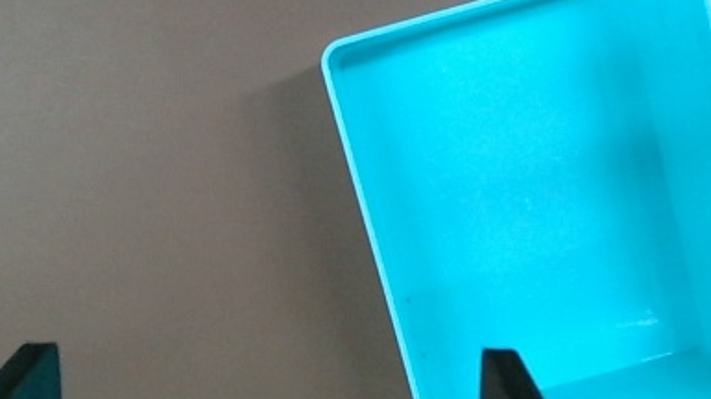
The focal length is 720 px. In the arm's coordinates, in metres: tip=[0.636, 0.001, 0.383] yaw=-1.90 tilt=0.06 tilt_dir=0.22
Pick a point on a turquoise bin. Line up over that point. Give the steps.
Turquoise bin: at (547, 161)
Spot straight below the gripper: (321, 150)
Gap right in the picture ≈ 0.172 m
Gap up in the picture ≈ -0.011 m
Picture right, in the arm's axes = (cos(yaw), sin(yaw)) = (cos(-1.90), sin(-1.90)) = (-0.323, -0.946)
Picture up, in the arm's axes = (-sin(yaw), cos(yaw)) = (0.946, -0.323)
Move = gap right * picture right + gap up * picture up = 0.172 * (-0.323, -0.946) + (-0.011) * (0.946, -0.323) = (-0.066, -0.159) m
Goal = tip + move = (0.636, 0.001) + (-0.066, -0.159) = (0.570, -0.158) m
Distance to move = sqrt((-0.066)^2 + (-0.159)^2) = 0.172 m
Lined up before the move (within 0.02 m)? 0.172 >= 0.02, so no
